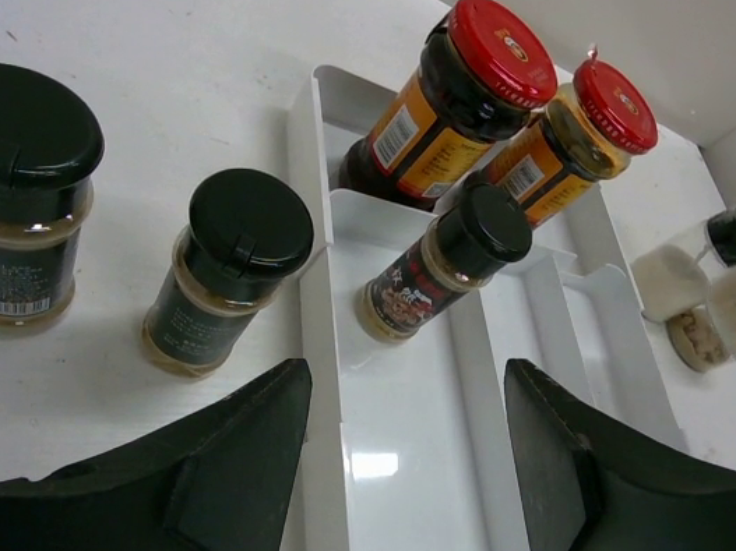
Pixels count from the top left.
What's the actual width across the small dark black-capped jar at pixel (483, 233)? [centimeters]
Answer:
3.5 centimeters
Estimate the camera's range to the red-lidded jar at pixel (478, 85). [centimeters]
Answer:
25.6 centimeters
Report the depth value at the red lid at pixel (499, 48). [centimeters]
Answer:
25.6 centimeters
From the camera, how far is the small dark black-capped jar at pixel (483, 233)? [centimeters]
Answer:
23.3 centimeters
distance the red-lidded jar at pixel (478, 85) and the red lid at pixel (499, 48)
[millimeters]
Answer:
21 millimeters
